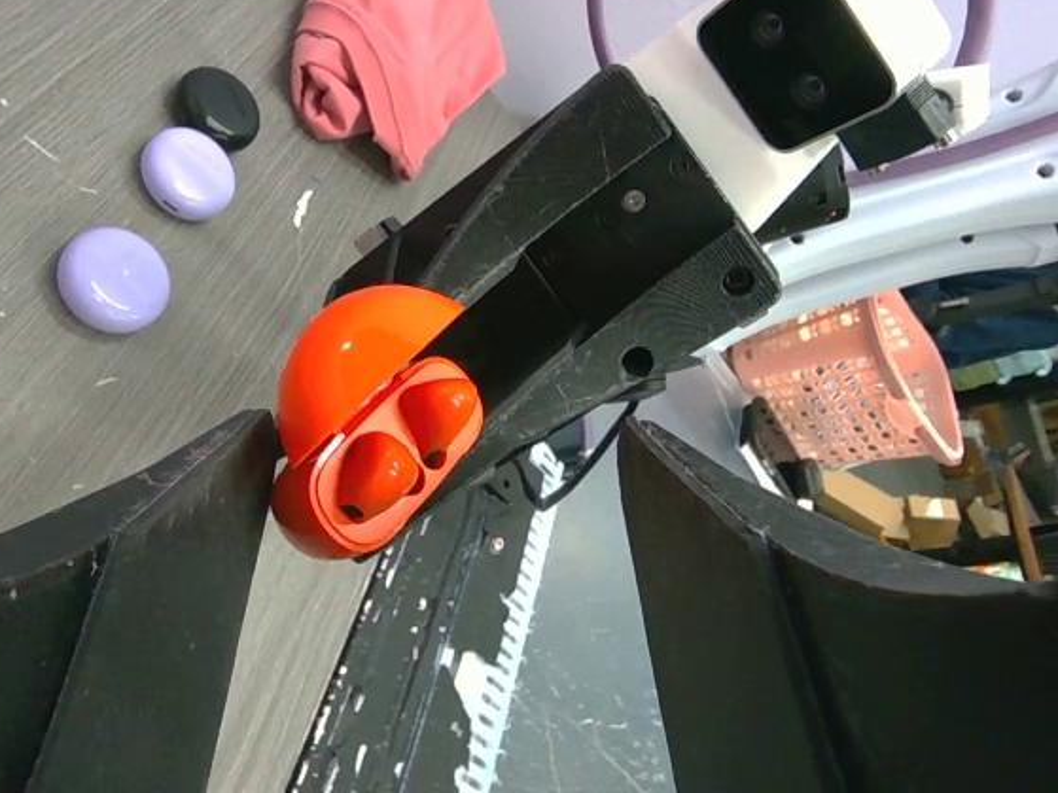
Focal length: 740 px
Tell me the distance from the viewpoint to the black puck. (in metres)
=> Relative to the camera, the black puck sits at a depth of 0.404 metres.
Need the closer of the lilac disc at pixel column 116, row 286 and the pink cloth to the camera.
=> Looking at the lilac disc at pixel column 116, row 286 and the pink cloth, what sits nearer the lens is the lilac disc.
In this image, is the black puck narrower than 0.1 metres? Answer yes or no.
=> Yes
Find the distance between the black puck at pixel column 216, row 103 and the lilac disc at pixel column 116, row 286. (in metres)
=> As the crow flies, the black puck at pixel column 216, row 103 to the lilac disc at pixel column 116, row 286 is 0.132 metres.
